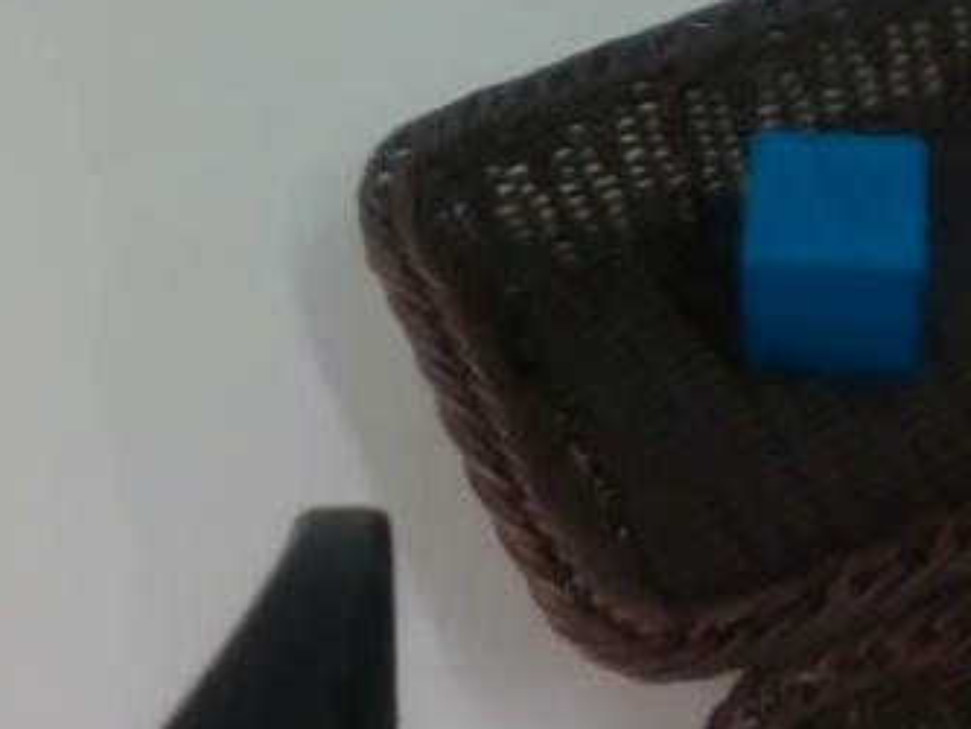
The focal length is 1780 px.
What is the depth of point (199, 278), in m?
0.594
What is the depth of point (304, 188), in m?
0.615
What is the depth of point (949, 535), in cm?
43.5
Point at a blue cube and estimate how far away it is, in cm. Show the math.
Pixel: (832, 252)
Opposite edges: (830, 371), (839, 135)
Span in the image = sqrt((839 - 830)^2 + (371 - 135)^2) = 236 px
True span: about 6.9 cm
Depth = focal length * true span / span in the image = 1780 * 6.9 / 236 = 52.0 cm
